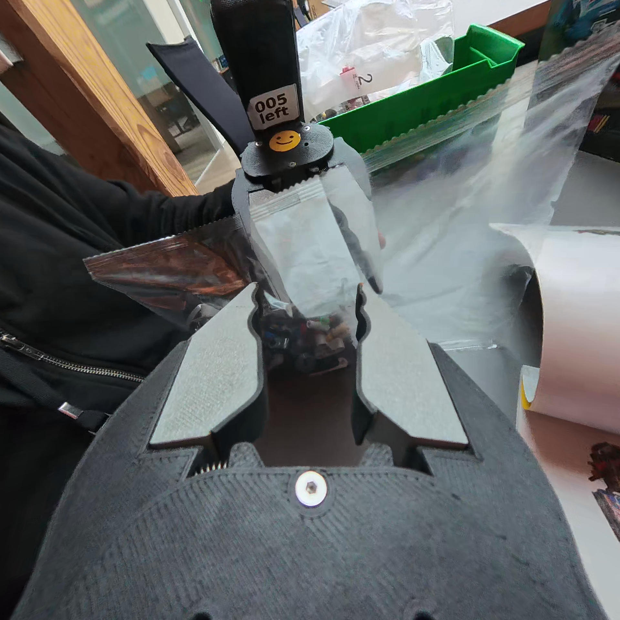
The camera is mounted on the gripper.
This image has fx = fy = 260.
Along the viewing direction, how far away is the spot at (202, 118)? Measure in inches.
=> 151.6in, roughly.
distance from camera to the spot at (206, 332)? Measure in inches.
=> Close to 3.8in.
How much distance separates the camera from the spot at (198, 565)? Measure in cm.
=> Around 4.1cm.
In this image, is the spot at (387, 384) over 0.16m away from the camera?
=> no
